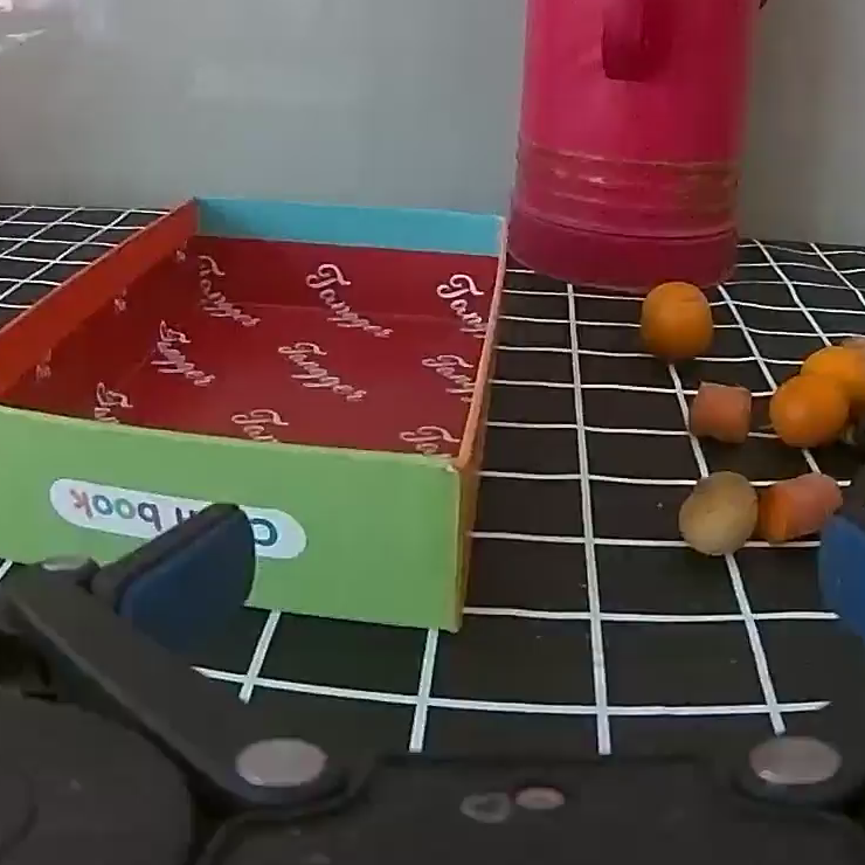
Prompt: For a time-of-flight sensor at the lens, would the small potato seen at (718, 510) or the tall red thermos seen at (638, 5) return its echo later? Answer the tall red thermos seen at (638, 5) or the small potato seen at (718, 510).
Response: the tall red thermos

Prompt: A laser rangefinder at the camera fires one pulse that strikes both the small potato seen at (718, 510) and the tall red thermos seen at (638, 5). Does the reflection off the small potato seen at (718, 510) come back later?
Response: no

